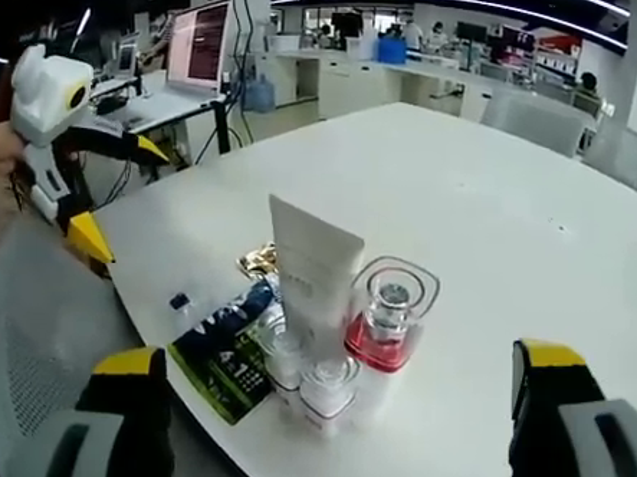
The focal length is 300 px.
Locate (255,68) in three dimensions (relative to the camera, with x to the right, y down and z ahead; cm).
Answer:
(-83.2, -211.1, 331.4)

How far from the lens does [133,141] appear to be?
0.276 m

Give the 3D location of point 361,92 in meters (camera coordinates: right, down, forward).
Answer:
(0.396, -1.385, 2.624)

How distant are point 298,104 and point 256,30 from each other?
116.5 centimetres

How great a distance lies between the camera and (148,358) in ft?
0.285

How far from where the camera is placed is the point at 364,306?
149 mm

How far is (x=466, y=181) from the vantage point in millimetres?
574

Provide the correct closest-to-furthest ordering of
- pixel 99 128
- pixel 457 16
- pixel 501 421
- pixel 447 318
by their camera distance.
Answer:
pixel 501 421, pixel 99 128, pixel 447 318, pixel 457 16

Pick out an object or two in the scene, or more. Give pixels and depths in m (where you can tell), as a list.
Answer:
- white table (516,232): 0.434 m
- grey mesh chair (42,318)
- tall white tube (314,267): 0.156 m

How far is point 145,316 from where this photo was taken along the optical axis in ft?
1.014

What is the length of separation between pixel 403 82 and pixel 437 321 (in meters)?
2.925

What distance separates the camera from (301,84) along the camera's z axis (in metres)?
3.559

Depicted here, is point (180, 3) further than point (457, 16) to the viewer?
No

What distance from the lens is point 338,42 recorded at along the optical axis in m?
3.337

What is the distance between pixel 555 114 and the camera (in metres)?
0.819

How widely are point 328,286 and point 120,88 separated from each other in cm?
152.9

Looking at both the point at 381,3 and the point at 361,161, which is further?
the point at 381,3

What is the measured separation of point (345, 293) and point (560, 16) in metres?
6.034
